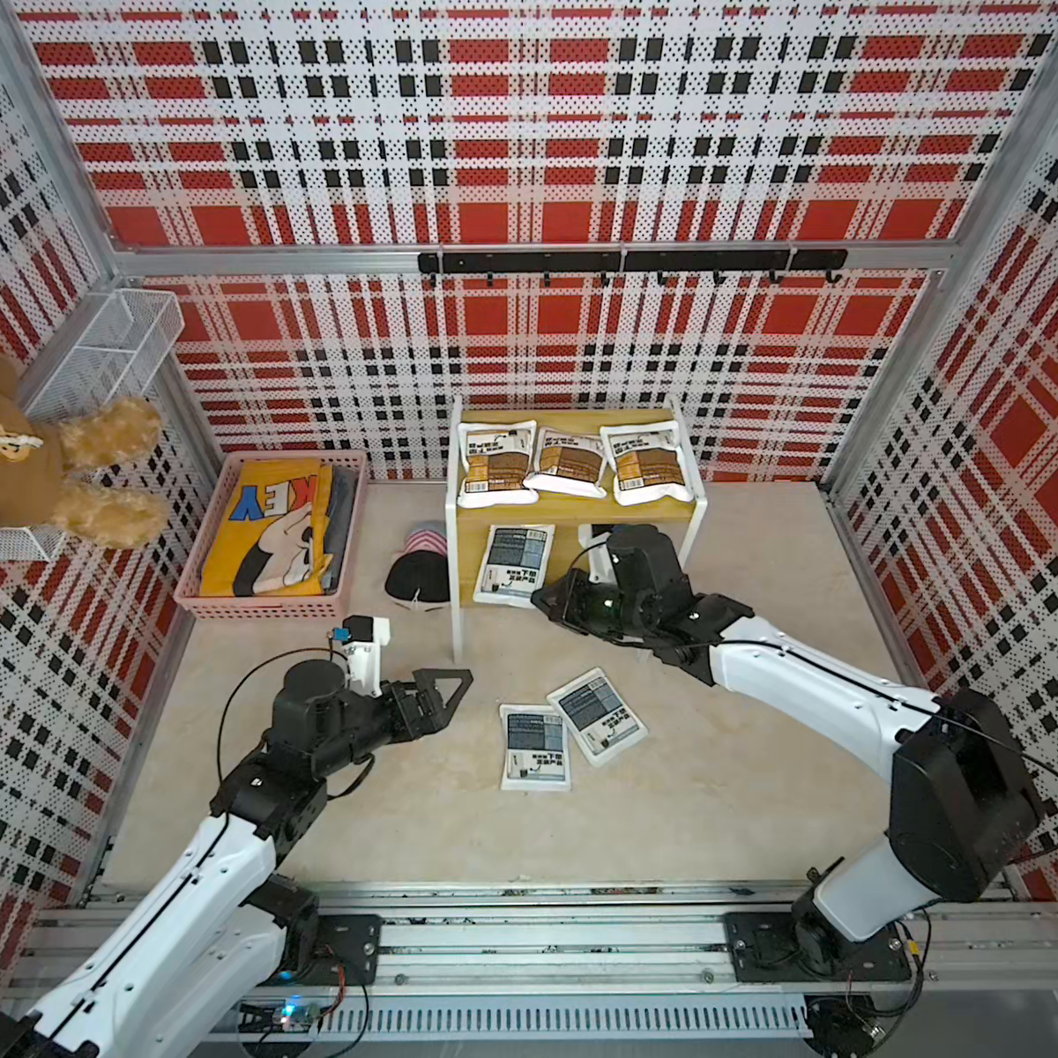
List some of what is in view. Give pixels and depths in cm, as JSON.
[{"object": "aluminium base rail", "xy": [704, 974], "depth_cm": 73.8}, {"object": "black hook rail", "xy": [491, 265], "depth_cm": 90.5}, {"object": "black doll with striped hat", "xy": [419, 578], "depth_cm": 98.9}, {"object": "yellow printed folded cloth", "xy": [273, 535], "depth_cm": 106.1}, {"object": "white wire mesh basket", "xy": [114, 338], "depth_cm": 91.5}, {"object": "pink plastic basket", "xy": [187, 592], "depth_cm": 101.5}]
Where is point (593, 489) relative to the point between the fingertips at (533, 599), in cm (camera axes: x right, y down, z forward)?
6.5, -13.5, -9.7
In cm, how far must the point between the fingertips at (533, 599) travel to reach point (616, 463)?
20.6
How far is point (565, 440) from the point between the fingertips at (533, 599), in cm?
20.9
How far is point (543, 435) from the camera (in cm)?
80.8
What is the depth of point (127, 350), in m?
0.800
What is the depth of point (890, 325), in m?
1.030
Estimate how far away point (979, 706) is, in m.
0.464
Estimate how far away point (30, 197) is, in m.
0.781
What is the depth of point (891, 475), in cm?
111.8
